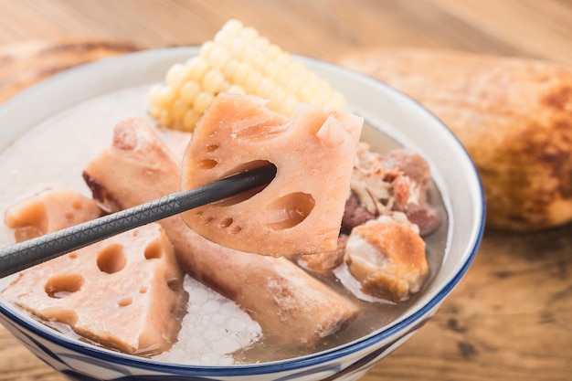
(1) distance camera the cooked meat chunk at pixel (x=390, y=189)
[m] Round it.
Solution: Maybe 0.36 meters.
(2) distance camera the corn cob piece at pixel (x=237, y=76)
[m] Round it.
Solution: Maybe 0.39 meters.
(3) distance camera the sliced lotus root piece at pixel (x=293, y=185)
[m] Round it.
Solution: Maybe 0.28 meters.
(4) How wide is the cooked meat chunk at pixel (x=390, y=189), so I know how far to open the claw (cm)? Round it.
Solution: Roughly 3 centimeters.
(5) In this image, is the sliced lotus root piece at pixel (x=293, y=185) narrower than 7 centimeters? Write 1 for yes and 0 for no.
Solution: 1
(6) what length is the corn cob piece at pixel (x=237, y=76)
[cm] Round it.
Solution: Best guess, 7 centimeters.
